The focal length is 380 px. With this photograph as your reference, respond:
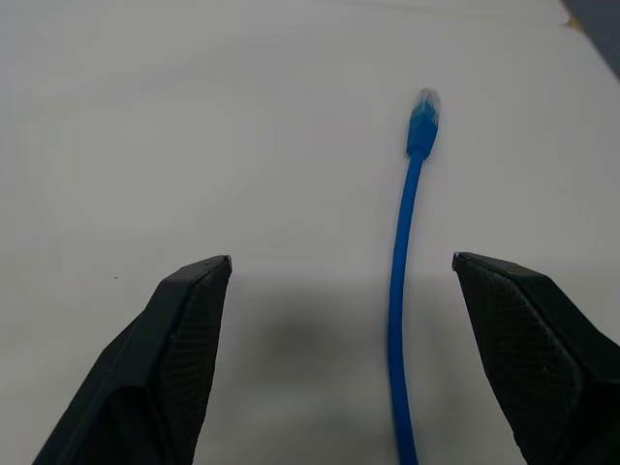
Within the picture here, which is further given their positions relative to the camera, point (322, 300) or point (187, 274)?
point (322, 300)

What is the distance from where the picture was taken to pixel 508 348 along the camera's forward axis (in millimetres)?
77

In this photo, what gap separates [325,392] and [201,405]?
0.152ft

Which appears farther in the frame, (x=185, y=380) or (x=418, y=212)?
(x=418, y=212)

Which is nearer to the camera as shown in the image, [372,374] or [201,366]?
[201,366]

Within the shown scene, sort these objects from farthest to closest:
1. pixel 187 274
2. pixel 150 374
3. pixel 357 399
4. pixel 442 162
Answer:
1. pixel 442 162
2. pixel 357 399
3. pixel 187 274
4. pixel 150 374

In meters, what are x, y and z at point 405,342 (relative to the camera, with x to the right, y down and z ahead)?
(0.033, 0.036, 0.125)

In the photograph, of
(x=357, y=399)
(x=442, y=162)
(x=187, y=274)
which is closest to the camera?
(x=187, y=274)

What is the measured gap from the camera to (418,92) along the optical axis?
18.4 centimetres

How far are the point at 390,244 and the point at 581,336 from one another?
0.083 metres

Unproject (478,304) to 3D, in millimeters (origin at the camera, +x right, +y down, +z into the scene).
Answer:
(41, 17, 90)

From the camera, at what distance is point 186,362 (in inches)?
2.72

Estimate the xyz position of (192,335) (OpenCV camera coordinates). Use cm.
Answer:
(-2.1, 2.0, 7.2)

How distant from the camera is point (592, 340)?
60 millimetres

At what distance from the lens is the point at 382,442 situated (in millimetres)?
110

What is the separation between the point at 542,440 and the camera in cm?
6.5

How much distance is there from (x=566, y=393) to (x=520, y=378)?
0.49 inches

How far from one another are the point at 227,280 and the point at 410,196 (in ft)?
0.272

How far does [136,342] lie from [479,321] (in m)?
0.075

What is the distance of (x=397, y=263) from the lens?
0.134 meters

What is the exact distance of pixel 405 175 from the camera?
0.520 ft

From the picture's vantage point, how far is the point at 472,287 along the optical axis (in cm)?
9.2

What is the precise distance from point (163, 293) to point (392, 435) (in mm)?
82
